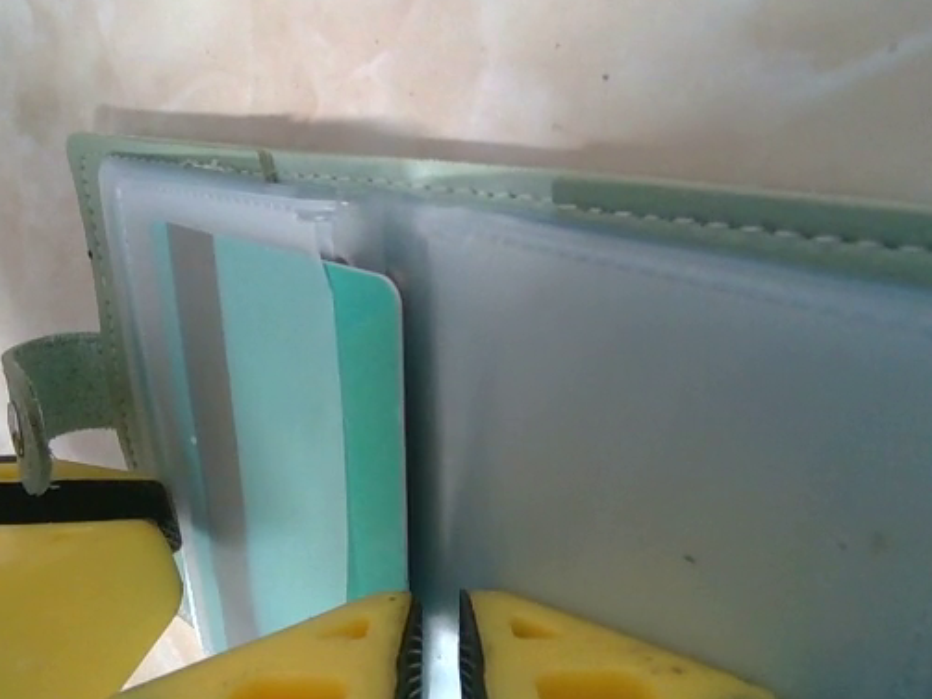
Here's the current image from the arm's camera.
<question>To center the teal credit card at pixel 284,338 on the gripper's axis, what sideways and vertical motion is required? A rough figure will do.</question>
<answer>Left: 0.02 m and up: 0.03 m.</answer>
